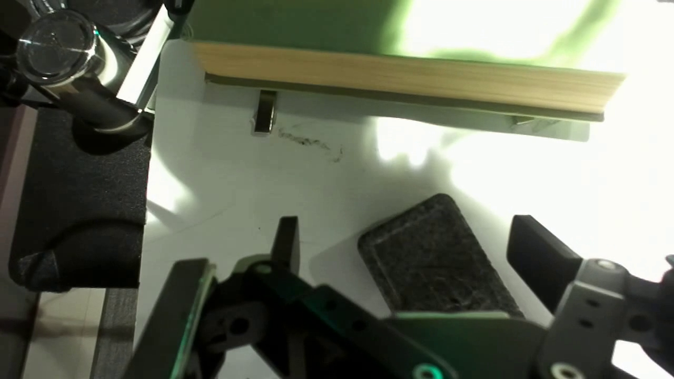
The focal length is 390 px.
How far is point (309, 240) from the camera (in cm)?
21.8
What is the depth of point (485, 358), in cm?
8.3
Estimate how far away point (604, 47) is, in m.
0.168
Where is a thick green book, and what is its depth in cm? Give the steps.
Pixel: (520, 56)
Edge pixels: (199, 58), (622, 58)
Span in pixels = 622 - 199 = 423 px
True span ≈ 20.3 cm
Depth = focal length · true span / span in pixels = 390 · 20.3 / 423 = 18.7 cm
